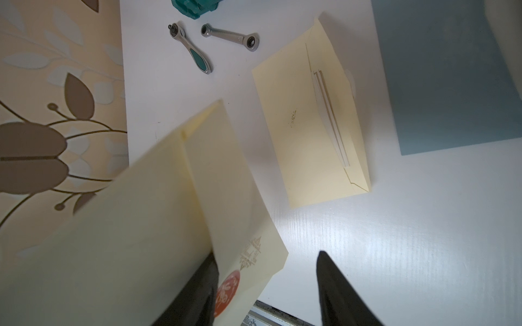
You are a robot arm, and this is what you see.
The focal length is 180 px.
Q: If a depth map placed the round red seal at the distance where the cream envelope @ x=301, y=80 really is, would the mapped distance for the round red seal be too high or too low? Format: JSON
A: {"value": "too high"}
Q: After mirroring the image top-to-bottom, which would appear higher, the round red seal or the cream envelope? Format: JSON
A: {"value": "the round red seal"}
